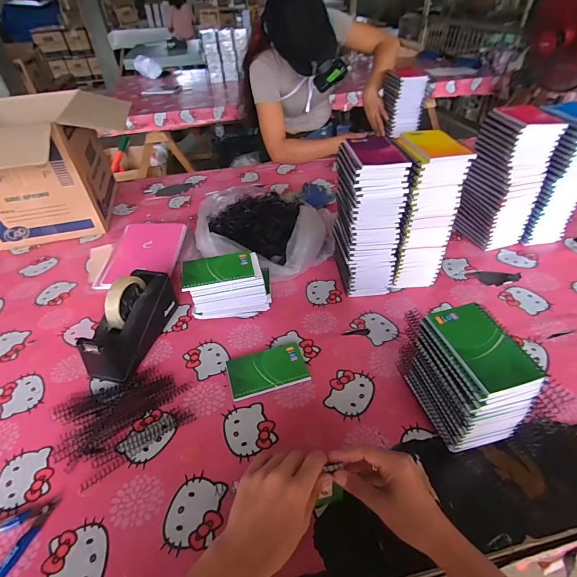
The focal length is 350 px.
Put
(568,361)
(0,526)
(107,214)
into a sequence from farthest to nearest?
1. (107,214)
2. (568,361)
3. (0,526)

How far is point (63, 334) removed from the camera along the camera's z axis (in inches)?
27.86

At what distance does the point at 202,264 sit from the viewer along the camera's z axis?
67.2 cm

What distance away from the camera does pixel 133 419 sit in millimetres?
558

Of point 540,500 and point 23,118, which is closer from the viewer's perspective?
point 540,500

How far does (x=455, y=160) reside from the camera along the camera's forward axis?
22.79 inches

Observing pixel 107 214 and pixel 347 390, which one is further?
pixel 107 214

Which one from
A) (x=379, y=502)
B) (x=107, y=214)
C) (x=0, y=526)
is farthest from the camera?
(x=107, y=214)

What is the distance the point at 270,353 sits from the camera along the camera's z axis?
634mm

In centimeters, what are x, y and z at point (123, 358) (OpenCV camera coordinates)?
(-28.0, 11.9, 59.9)

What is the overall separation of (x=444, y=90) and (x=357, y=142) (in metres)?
2.10

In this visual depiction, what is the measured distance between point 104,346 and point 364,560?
0.53 metres

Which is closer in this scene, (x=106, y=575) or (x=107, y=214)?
(x=106, y=575)

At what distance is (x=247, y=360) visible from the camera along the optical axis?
0.62 metres

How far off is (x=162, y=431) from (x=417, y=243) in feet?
1.84

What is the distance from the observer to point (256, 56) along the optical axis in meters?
1.17

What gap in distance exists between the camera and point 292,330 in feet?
2.26

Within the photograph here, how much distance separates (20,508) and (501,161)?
3.346 feet

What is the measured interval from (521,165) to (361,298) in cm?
43.1

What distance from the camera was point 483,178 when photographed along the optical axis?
0.81m

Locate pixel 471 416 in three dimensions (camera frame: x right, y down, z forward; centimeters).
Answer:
(22.1, 15.5, 42.7)

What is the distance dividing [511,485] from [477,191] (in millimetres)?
624

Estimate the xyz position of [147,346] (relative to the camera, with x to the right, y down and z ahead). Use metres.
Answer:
(-0.264, 0.108, 0.658)
